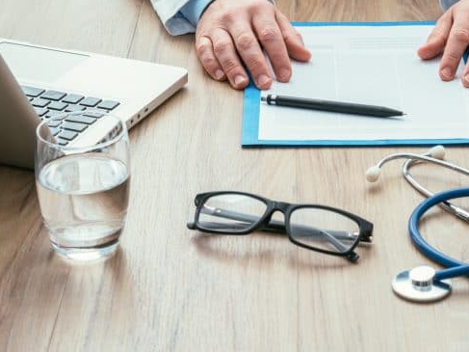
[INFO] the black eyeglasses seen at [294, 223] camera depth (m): 1.22
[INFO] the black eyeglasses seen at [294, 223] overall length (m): 0.14
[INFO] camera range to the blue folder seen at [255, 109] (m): 1.40
